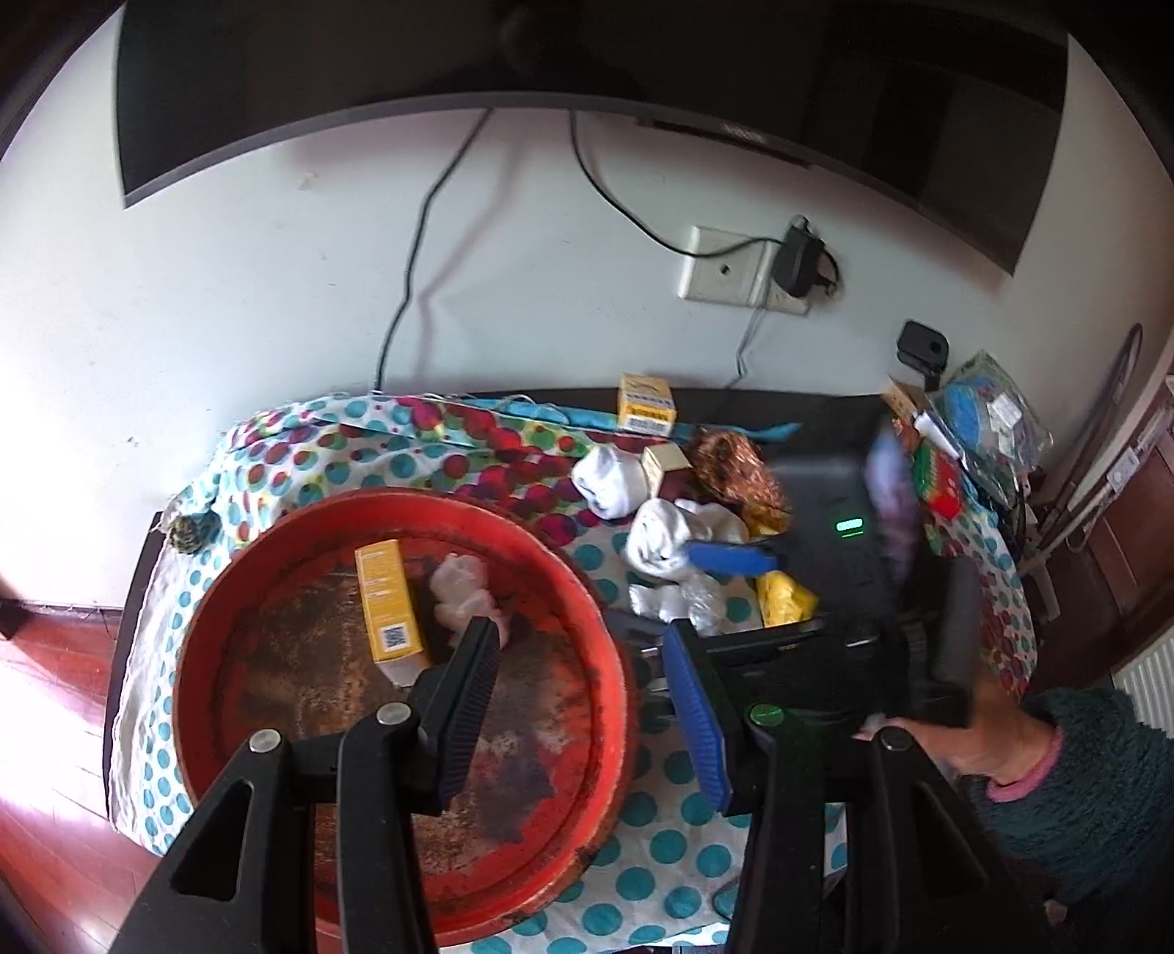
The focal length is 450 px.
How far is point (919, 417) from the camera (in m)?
0.496
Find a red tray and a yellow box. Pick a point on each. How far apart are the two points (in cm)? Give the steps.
Red tray: at (275, 647), depth ≈ 27.2 cm
Yellow box: at (646, 398), depth ≈ 42.8 cm
Gap across the image ≈ 36.3 cm
Depth gap = 42.8 − 27.2 = 15.6 cm
Straight-line distance = √(gap across the image² + depth gap²) = √(36.3² + 15.6²) = 39.5 cm
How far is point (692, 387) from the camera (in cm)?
53.1
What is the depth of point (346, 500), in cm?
32.1
